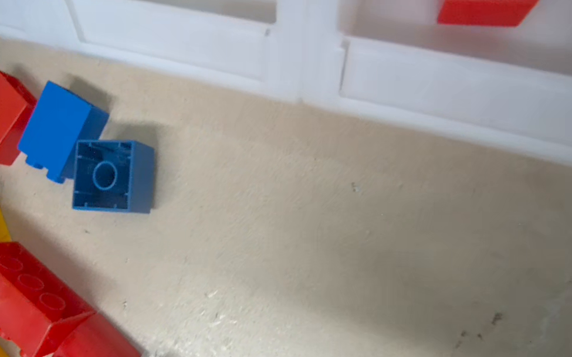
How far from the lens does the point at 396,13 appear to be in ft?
0.61

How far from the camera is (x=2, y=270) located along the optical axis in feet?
0.61

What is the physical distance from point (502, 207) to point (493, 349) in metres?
0.06

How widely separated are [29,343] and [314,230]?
141mm

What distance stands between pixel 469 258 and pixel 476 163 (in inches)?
1.51

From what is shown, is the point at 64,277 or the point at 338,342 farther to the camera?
the point at 64,277

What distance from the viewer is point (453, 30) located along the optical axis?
18.2 centimetres

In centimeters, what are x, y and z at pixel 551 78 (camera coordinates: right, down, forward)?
(8.3, -2.9, 13.3)

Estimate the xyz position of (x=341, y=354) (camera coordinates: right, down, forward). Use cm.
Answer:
(2.5, 7.5, 17.8)

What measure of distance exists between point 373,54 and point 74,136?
0.496 feet

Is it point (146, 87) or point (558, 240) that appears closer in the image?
point (558, 240)

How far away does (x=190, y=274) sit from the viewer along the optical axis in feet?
0.64

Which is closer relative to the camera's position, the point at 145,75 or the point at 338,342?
the point at 338,342

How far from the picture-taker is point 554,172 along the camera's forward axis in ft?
0.57

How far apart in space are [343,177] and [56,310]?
15.2cm

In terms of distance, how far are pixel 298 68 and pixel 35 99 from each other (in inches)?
6.52

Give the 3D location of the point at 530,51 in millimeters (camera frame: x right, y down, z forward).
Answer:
(101, -49, 177)

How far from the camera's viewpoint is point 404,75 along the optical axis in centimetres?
14.4

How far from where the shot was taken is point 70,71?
22.2cm

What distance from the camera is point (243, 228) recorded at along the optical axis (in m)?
0.19

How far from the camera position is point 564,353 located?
0.16 m
